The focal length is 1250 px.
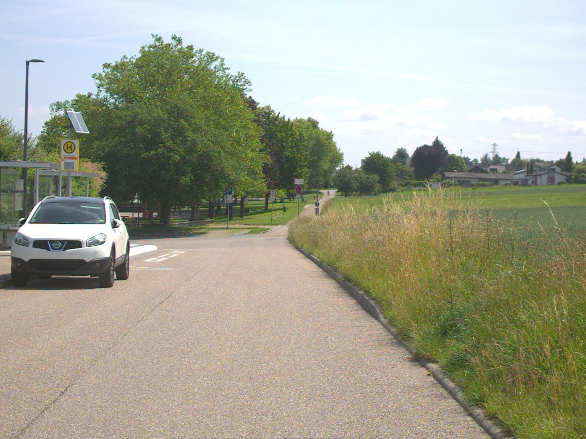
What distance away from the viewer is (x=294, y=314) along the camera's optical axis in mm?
16923

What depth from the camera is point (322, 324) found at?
1546 centimetres

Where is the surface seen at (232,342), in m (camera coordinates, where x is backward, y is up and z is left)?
(-13.34, -1.30, 0.64)

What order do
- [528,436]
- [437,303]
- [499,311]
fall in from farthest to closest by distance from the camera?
1. [437,303]
2. [499,311]
3. [528,436]

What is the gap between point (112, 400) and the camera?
31.2 ft

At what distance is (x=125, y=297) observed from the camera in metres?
19.6

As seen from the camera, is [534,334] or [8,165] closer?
[534,334]

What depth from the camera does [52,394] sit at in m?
9.62

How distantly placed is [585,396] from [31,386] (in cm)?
480

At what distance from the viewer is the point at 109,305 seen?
17950mm

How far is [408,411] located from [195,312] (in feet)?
27.0

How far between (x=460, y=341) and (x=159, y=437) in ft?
13.0

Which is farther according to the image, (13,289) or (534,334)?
(13,289)

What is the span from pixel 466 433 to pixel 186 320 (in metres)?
7.90

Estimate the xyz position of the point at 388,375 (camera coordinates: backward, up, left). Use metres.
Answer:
(-10.85, -1.34, -0.82)

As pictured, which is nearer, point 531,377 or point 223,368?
point 531,377

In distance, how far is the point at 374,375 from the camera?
10853mm

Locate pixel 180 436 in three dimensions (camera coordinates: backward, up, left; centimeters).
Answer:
(-805, -139, 72)

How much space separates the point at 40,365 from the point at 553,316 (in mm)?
4691

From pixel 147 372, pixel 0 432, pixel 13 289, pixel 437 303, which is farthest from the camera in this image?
pixel 13 289

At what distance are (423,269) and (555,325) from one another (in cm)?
574

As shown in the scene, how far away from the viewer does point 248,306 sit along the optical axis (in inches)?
715

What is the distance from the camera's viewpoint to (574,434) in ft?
22.2
